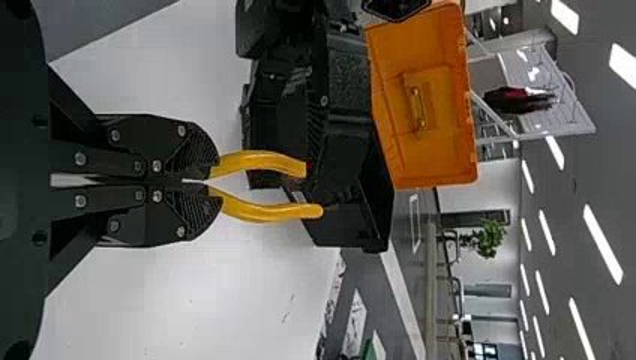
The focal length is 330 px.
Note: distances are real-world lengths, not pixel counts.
distance point (510, 155) to point (495, 273): 3.69 m
lens-to-point (510, 155) distance: 8.93 m
z offset point (429, 267) from point (548, 108): 6.29 m
point (515, 230) camera range: 9.33 m
point (495, 273) vs point (581, 338) closest: point (581, 338)
